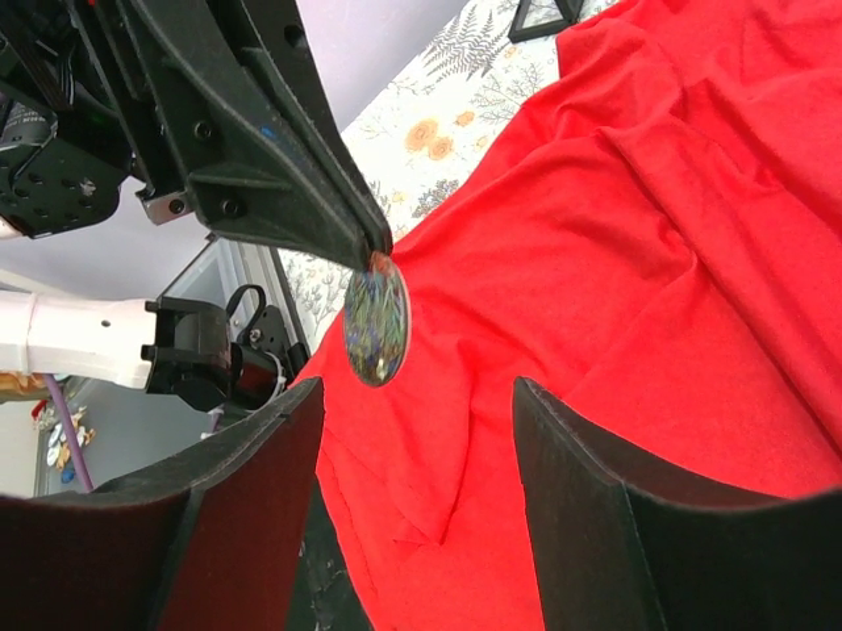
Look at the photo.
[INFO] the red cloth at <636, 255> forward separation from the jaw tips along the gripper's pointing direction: 18.9 cm
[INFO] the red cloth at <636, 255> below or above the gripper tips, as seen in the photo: above
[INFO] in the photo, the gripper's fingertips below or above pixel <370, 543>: above
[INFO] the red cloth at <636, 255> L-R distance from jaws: 15.2 cm right
